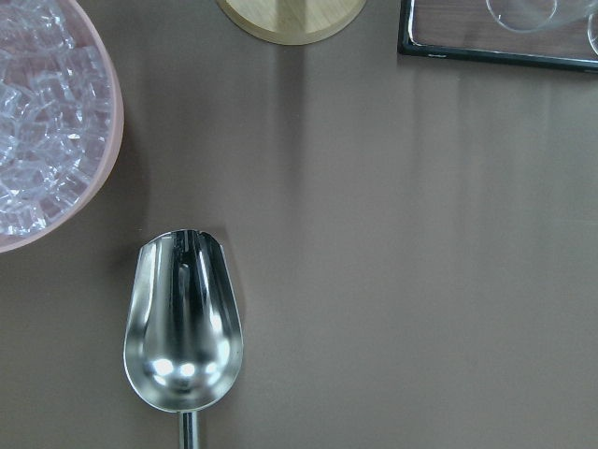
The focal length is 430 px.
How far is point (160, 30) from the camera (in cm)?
36.9
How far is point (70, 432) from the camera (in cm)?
39.3
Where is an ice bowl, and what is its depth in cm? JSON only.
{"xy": [61, 98], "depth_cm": 32.1}
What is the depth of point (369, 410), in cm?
40.8
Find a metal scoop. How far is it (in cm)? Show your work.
Pixel: (183, 339)
Opposite edges: (176, 412), (195, 230)
Apparent size = √((195 - 176)² + (412 - 230)²) = 183 px
Real size ≈ 14.9 cm
Depth = focal length · real size / apparent size = 430 · 14.9 / 183 = 35.0 cm
